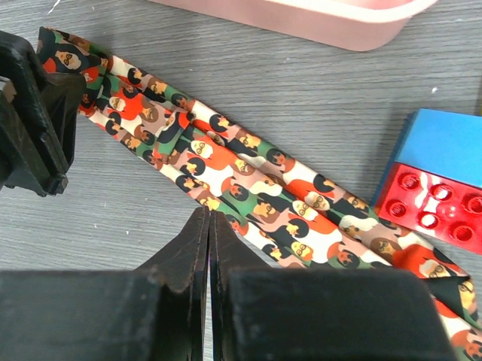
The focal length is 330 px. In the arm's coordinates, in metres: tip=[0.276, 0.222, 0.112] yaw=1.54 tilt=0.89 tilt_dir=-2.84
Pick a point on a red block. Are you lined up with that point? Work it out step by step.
Red block: pixel (467, 216)
Going straight down, the gripper lands at: (255, 199)
Offset right in the picture ≈ 0.118 m
Offset up in the picture ≈ -0.001 m
Picture right, in the arm's axes = (cos(yaw), sin(yaw)) = (cos(1.54), sin(1.54)) = (0.031, 1.000)
Picture up, in the arm's axes = (-sin(yaw), cos(yaw)) = (-1.000, 0.031)
Move = offset right * picture right + offset up * picture up = 0.118 * (0.031, 1.000) + (-0.001) * (-1.000, 0.031) = (0.005, 0.118) m
New position = tip + move = (0.276, 0.222) + (0.005, 0.118) = (0.281, 0.340) m
Distance to move = sqrt(0.005^2 + 0.118^2) = 0.118 m
Lined up (within 0.02 m)? 0.118 >= 0.02, so no
